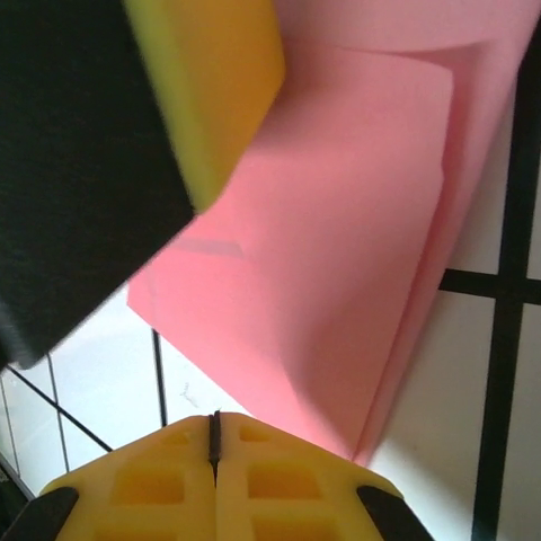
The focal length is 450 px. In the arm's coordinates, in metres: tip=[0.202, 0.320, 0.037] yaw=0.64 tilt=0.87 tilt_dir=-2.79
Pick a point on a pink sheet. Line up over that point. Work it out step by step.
Pink sheet: pixel (294, 292)
Spot straight below the gripper: (294, 396)
Offset right in the image ≈ 0.000 m
Offset up in the image ≈ 0.026 m
Image right, in the arm's axes = (cos(yaw), sin(yaw)) = (cos(0.64), sin(0.64)) = (0.802, 0.597)
Image up, in the arm's axes = (-sin(yaw), cos(yaw)) = (-0.597, 0.802)
Move = offset right × image right + offset up × image up = 0.000 × (0.802, 0.597) + 0.026 × (-0.597, 0.802) = (-0.016, 0.021) m
New position = tip + move = (0.202, 0.320) + (-0.016, 0.021) = (0.186, 0.341) m
Distance to move = √((-0.016)² + 0.021²) = 0.026 m
Lined up before the move (within 0.02 m)? 0.026 ≥ 0.02, so no
